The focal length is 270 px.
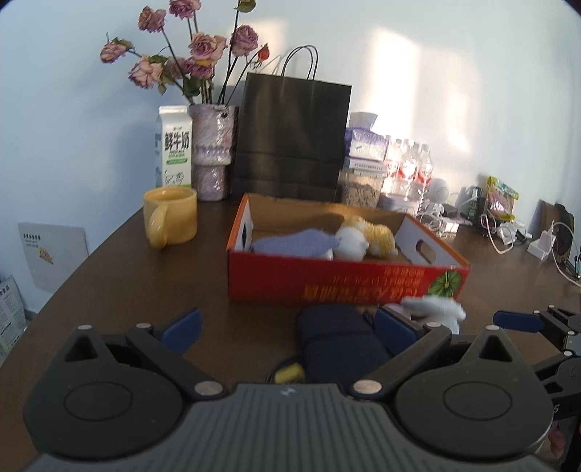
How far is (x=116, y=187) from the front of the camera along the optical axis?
719 millimetres

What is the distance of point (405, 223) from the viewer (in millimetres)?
519

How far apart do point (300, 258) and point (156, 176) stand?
47.2 cm

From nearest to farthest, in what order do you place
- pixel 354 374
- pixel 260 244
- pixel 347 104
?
1. pixel 354 374
2. pixel 260 244
3. pixel 347 104

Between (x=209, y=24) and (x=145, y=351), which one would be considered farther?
(x=209, y=24)

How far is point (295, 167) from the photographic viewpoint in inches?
25.11

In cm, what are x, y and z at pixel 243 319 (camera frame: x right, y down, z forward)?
(-5.1, 8.6, 29.5)

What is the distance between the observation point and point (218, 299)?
0.322 meters

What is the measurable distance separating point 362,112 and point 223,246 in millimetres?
491

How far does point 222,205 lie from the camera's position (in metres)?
0.641

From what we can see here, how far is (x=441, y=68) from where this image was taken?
63.0 centimetres

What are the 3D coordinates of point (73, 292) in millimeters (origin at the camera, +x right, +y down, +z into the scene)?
(-287, 67, 273)

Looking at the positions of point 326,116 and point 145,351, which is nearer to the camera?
point 145,351

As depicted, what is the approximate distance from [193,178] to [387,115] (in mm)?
574

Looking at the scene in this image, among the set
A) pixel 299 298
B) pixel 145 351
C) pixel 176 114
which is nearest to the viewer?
pixel 145 351

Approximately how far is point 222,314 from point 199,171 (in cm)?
44.6

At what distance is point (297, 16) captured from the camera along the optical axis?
0.557 meters

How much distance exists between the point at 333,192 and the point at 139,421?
66.0 cm

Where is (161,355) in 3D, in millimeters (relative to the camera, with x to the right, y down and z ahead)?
(-39, 34, 71)

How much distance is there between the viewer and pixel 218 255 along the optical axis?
16.46 inches

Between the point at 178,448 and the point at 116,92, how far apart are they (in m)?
0.892

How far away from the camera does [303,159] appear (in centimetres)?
63.1
